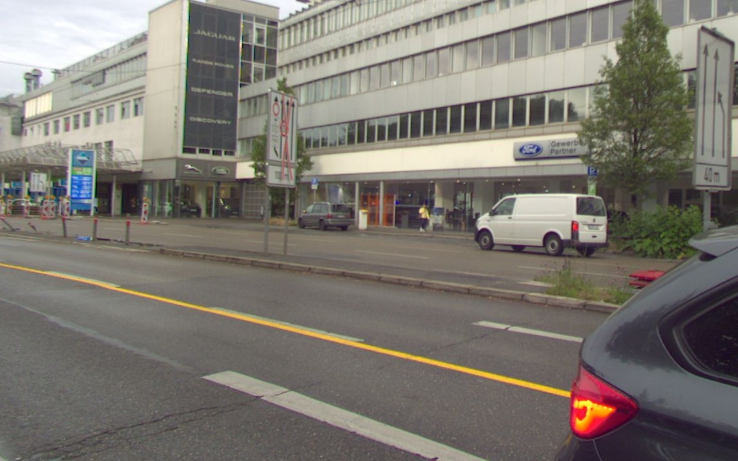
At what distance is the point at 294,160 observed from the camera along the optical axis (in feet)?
52.8

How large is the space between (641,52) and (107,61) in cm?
6650

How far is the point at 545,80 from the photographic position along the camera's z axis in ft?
104

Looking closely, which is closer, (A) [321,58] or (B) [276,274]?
(B) [276,274]

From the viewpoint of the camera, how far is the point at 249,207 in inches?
2453

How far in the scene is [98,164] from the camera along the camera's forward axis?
66.2 metres

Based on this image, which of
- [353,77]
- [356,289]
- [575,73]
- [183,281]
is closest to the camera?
[356,289]

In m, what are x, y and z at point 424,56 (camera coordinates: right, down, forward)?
(3.43, -10.34, 40.41)

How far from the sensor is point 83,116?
3280 inches

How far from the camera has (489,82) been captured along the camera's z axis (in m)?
35.3

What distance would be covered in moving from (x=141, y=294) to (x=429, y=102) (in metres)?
30.7

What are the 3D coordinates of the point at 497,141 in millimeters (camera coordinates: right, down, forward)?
(6786, -4565, 34664)

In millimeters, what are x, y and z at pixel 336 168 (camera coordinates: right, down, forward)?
(-2229, -4363, 48359)

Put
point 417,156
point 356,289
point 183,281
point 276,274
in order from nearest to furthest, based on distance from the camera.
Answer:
point 356,289 < point 183,281 < point 276,274 < point 417,156

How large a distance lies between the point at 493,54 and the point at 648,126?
13.6 m

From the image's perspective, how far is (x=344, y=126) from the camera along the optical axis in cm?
4776

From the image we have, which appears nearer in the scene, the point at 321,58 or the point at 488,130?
the point at 488,130

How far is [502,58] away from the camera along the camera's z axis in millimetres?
39332

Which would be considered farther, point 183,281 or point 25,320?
point 183,281

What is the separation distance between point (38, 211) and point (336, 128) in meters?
27.3

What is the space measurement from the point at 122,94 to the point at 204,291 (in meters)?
67.4

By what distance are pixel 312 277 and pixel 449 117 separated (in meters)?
27.2

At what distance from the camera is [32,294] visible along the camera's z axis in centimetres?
1066
